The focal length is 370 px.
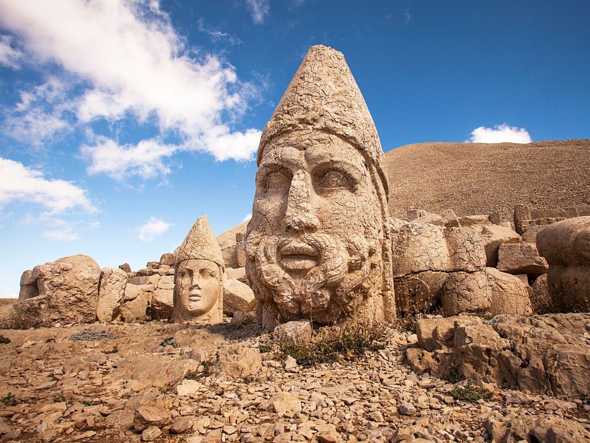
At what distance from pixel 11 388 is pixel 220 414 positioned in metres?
1.90

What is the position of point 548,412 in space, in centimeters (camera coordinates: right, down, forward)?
(145, 110, 204)

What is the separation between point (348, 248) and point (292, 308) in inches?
32.5

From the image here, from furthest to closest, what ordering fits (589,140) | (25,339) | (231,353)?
(589,140)
(25,339)
(231,353)

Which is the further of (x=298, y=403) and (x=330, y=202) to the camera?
(x=330, y=202)

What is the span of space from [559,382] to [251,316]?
418 centimetres

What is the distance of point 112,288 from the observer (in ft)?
25.3

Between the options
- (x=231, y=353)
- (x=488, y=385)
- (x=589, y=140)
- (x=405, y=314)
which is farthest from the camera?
(x=589, y=140)

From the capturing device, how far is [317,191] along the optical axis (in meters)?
4.00

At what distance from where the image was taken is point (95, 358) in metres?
3.91

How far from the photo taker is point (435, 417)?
214 cm

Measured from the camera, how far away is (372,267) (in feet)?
13.2

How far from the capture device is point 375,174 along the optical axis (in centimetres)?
437

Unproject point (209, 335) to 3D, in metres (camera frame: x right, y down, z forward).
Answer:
(-1.09, 1.45, 4.77)

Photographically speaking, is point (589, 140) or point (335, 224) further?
point (589, 140)

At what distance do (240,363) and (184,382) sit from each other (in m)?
0.46

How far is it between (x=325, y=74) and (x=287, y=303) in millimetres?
2747

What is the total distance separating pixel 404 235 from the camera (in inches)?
188

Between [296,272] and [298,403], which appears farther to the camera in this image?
[296,272]

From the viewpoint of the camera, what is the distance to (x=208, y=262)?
7068 millimetres

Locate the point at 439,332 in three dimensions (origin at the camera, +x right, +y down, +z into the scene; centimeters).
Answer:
(123, 94, 308)

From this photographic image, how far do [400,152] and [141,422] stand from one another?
6086 cm

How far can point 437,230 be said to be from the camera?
4807mm
